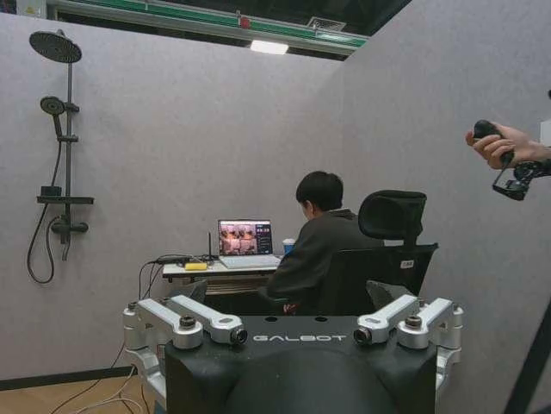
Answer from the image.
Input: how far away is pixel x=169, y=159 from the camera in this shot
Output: About 2.19 m.
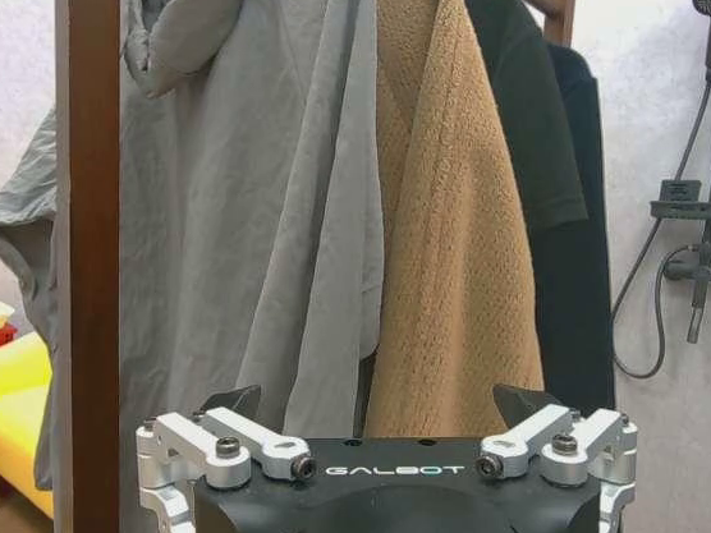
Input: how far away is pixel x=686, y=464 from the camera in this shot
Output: About 1.43 m.
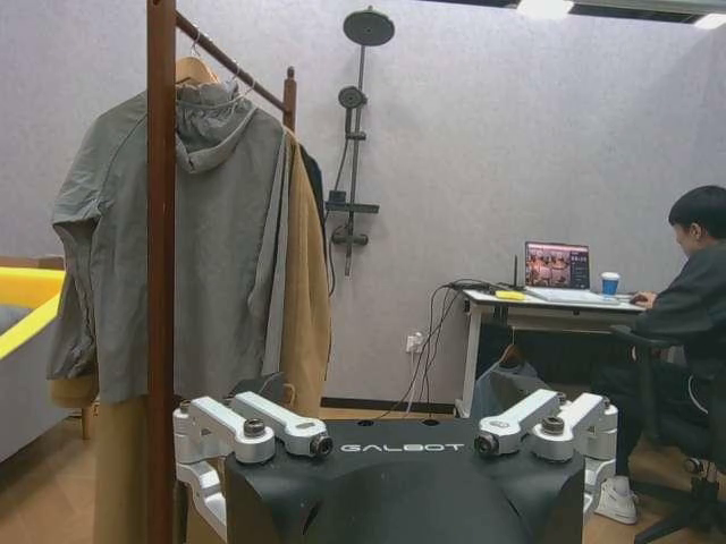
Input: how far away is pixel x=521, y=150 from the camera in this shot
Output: About 2.36 m.
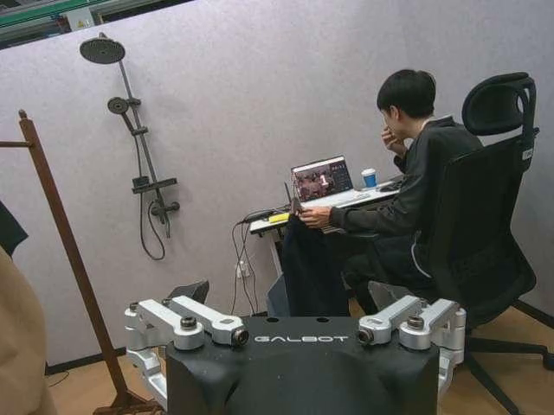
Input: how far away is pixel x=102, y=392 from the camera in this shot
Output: About 2.06 m.
